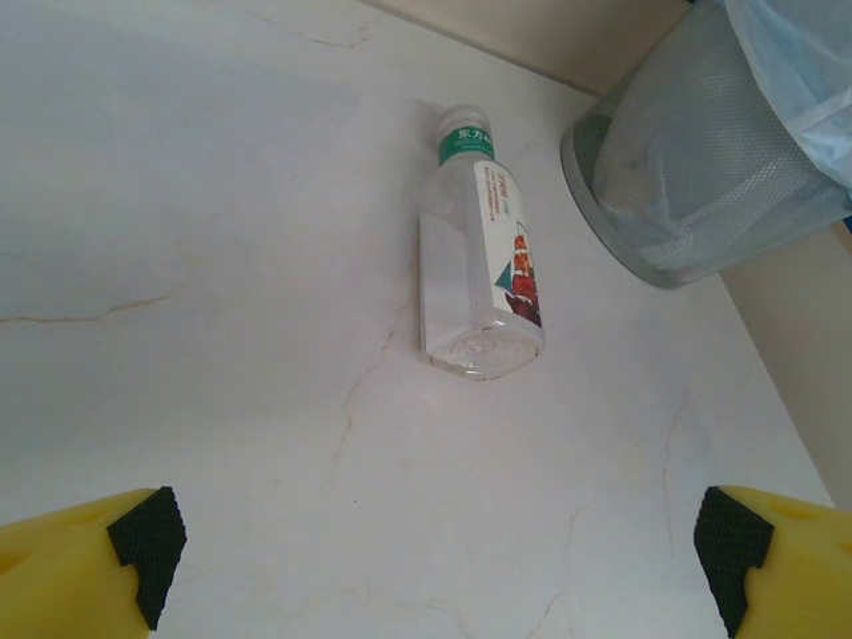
Along the gripper's pointing direction, the bottle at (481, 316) lies ahead of the fingertips by 17.6 centimetres.
With respect to the fingers, the bottle is located on the right.
